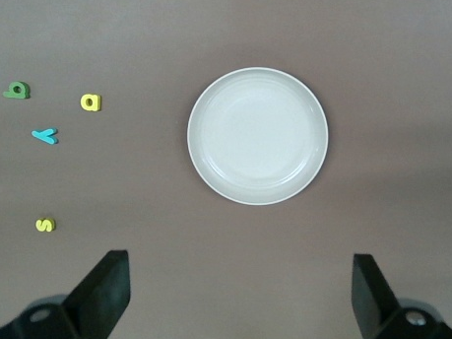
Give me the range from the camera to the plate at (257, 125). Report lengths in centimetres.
It's roughly 55.6 centimetres from the lens.
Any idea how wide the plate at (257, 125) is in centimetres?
That'd be about 19.9 centimetres.
